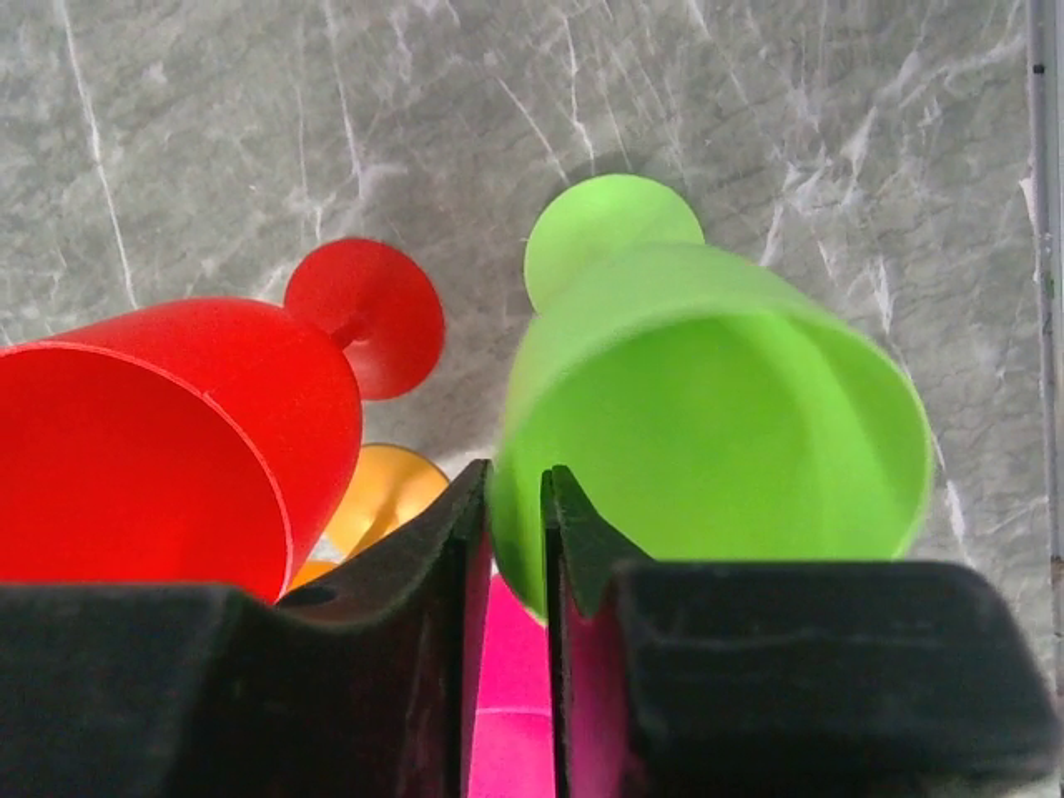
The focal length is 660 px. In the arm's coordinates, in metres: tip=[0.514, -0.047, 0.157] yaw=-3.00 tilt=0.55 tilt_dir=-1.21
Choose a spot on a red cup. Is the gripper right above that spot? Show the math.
Red cup: at (183, 436)
Going straight down, the gripper lands at: (582, 319)
Gap right in the image ≈ -0.113 m
Gap up in the image ≈ -0.013 m
Image right, in the arm's axes = (cos(yaw), sin(yaw)) = (cos(-3.00), sin(-3.00)) = (-0.990, -0.141)
Image up, in the arm's axes = (-sin(yaw), cos(yaw)) = (0.141, -0.990)
Move = gap right · image right + gap up · image up = -0.113 · (-0.990, -0.141) + (-0.013) · (0.141, -0.990) = (0.110, 0.029) m
New position = tip + move = (0.514, -0.047) + (0.110, 0.029) = (0.624, -0.018) m
Distance to move = √(0.110² + 0.029²) = 0.114 m
Lined up (within 0.02 m)? 0.114 ≥ 0.02, so no
